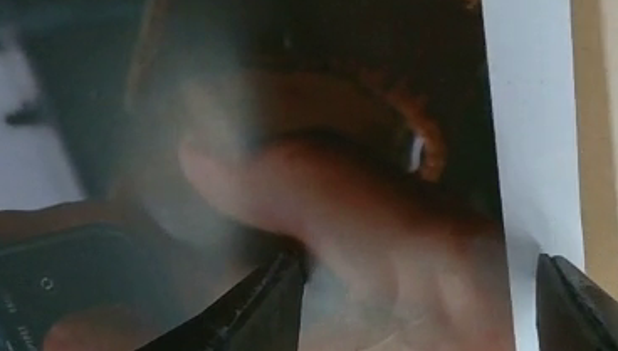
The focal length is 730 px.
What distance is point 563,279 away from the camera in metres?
0.120

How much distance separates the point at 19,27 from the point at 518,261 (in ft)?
0.354

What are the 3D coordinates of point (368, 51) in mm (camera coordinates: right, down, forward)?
(12, -23, 137)

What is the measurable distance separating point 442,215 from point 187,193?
5.2cm

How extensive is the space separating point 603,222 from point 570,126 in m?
0.024

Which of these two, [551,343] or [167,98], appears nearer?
[551,343]

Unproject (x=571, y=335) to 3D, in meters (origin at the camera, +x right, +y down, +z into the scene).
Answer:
(0.041, 0.025, 0.108)

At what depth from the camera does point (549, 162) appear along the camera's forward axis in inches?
5.60

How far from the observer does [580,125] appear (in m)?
0.140

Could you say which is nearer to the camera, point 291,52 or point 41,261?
point 291,52

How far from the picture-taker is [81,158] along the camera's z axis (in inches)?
5.95

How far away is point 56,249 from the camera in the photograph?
0.522 ft

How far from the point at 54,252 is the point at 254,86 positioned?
0.184 feet

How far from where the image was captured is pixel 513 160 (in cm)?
14.2

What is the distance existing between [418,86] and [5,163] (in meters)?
0.083

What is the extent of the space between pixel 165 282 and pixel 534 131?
0.084m

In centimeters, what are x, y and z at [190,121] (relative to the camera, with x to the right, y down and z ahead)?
(-2.2, -1.0, 14.6)

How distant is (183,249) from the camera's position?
15.7 centimetres

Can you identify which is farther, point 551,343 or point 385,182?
point 385,182

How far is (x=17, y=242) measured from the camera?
0.523 feet

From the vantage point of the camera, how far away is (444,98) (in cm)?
13.9
